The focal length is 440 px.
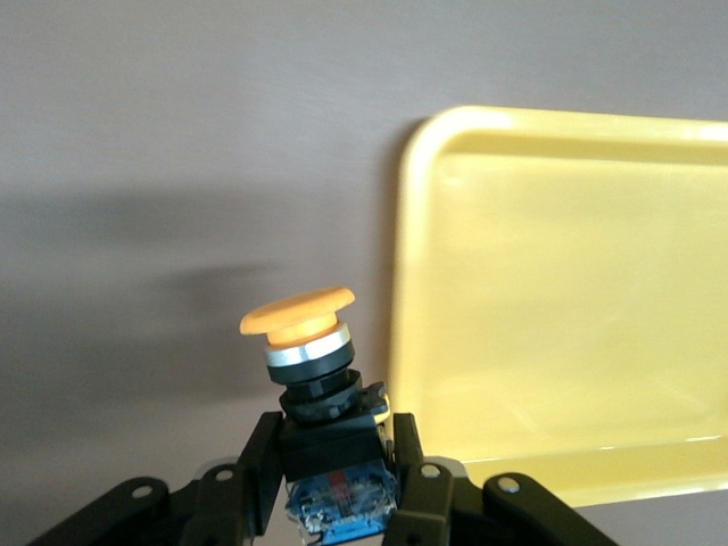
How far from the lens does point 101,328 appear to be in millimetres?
247

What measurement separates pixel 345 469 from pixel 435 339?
0.165 meters

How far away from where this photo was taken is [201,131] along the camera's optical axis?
0.761ft

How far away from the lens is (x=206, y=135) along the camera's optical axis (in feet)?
0.765

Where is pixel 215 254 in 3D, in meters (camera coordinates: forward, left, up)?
(0.249, 0.085, 0.012)

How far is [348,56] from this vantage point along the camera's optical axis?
23.6 cm

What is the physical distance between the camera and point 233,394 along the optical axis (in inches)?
10.66

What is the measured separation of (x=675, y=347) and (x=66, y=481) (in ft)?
1.389

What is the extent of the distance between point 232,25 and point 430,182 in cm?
13.4

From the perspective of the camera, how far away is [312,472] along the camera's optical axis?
0.435 feet

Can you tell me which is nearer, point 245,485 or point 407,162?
point 245,485

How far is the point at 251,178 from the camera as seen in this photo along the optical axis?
24.2 cm

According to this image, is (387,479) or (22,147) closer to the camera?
(387,479)

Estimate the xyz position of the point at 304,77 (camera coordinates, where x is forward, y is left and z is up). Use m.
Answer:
(0.235, 0.033, 0.105)

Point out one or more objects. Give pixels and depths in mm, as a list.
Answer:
- orange-yellow cap (300, 319): 133 mm

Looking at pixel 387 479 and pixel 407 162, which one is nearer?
pixel 387 479

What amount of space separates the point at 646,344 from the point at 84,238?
0.374 m

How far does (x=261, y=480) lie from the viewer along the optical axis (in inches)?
4.87
